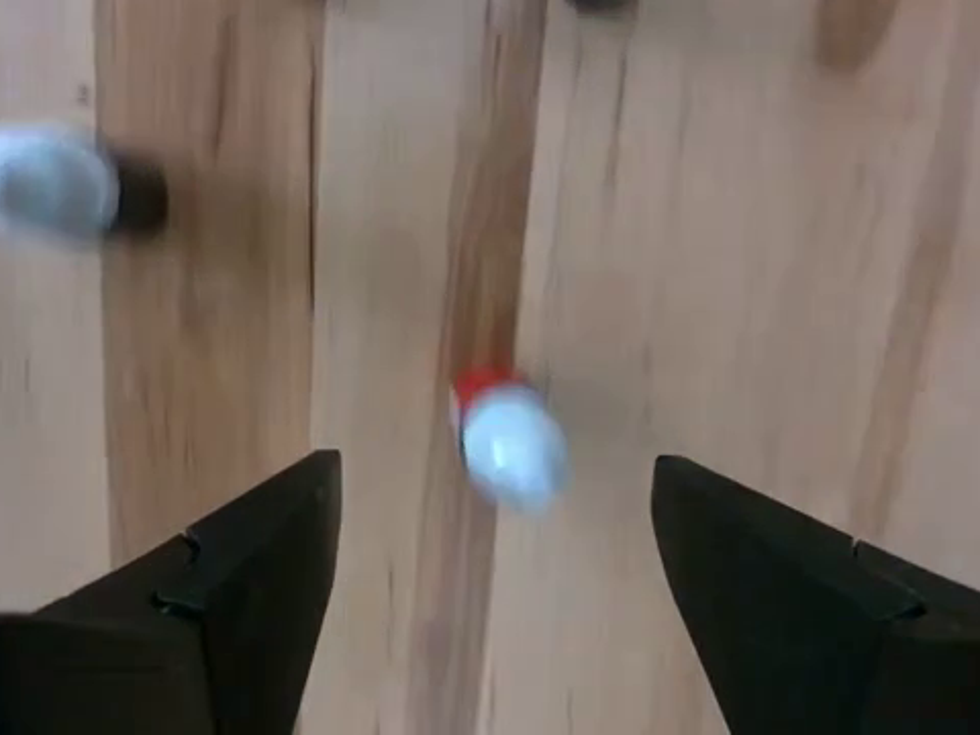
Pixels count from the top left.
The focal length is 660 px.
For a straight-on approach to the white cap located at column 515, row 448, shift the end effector 0.1cm right and 0.7cm up.
